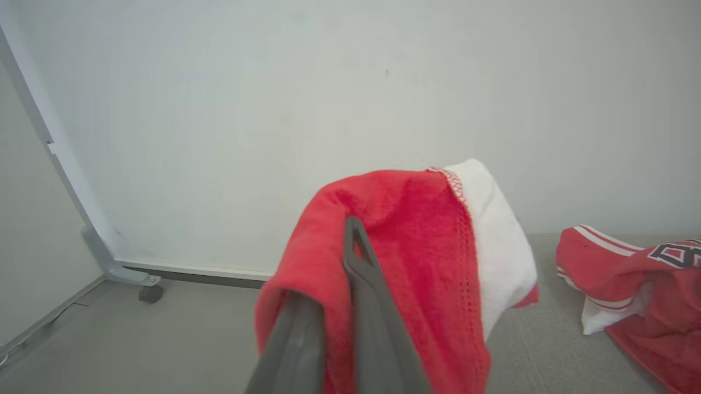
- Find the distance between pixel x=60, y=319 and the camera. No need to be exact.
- 0.77 m
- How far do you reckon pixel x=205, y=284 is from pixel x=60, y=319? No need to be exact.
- 0.44 m
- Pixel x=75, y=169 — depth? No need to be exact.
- 0.74 m
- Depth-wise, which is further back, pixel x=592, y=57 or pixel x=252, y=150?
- Pixel x=252, y=150
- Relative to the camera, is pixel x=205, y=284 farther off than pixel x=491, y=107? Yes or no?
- Yes
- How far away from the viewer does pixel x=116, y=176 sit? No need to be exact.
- 0.74 m
